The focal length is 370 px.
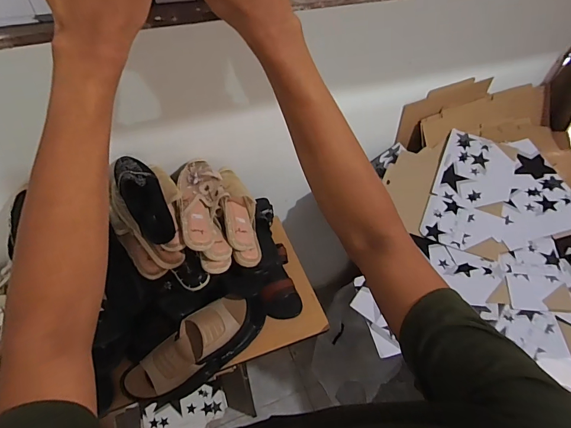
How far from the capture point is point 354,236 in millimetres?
402

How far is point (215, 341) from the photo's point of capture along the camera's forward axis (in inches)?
32.10

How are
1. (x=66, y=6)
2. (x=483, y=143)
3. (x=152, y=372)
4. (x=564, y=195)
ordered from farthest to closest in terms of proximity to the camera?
1. (x=483, y=143)
2. (x=564, y=195)
3. (x=152, y=372)
4. (x=66, y=6)

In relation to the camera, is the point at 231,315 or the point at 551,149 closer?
the point at 231,315

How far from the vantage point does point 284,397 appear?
154.7cm

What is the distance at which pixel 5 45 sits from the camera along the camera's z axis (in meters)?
0.329

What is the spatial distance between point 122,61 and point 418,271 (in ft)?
1.116

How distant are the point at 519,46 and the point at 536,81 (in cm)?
13.5

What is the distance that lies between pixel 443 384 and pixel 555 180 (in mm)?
1049

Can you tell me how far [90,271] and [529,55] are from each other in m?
1.447

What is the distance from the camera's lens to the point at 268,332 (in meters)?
0.921

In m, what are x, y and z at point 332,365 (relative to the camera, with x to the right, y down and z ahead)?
(0.204, 0.663, 1.595)

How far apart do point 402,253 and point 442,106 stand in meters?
0.933

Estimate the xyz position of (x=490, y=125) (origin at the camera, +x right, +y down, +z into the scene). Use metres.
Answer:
(0.685, -0.295, 1.218)

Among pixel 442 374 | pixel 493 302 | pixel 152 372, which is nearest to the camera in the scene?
pixel 442 374

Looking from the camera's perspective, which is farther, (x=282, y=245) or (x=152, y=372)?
(x=282, y=245)

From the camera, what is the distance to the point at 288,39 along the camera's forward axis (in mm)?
335

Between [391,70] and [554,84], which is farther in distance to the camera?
[554,84]

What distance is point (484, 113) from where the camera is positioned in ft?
3.946

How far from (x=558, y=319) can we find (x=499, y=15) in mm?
945

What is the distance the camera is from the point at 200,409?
50.23 inches

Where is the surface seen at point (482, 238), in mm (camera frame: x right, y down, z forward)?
(533, 66, 987)

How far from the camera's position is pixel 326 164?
14.83 inches
